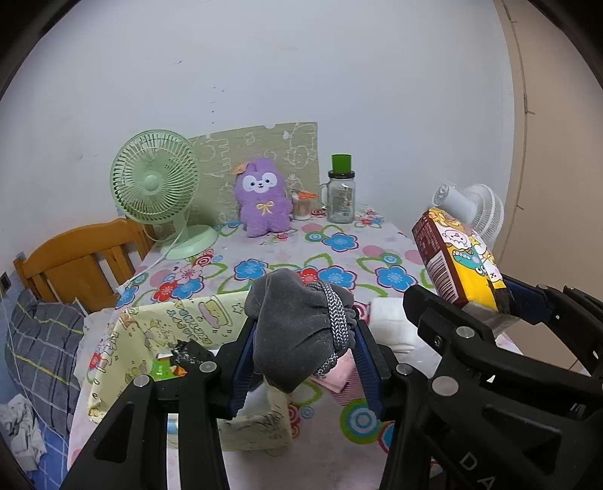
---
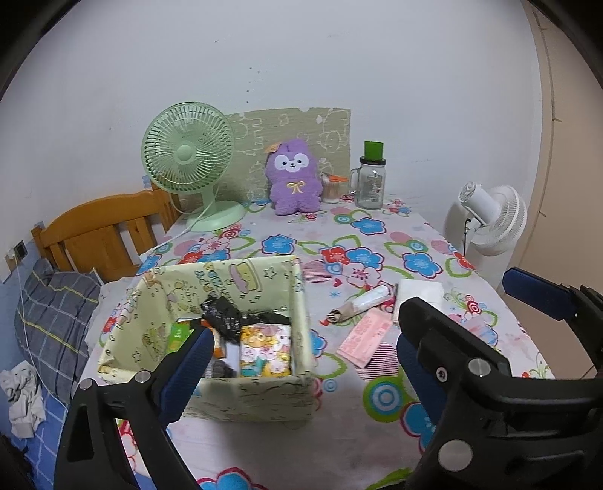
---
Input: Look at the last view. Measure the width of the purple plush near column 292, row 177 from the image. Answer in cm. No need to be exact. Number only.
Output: 14
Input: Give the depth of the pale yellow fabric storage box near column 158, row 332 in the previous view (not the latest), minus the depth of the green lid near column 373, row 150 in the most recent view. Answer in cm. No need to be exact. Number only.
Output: -28
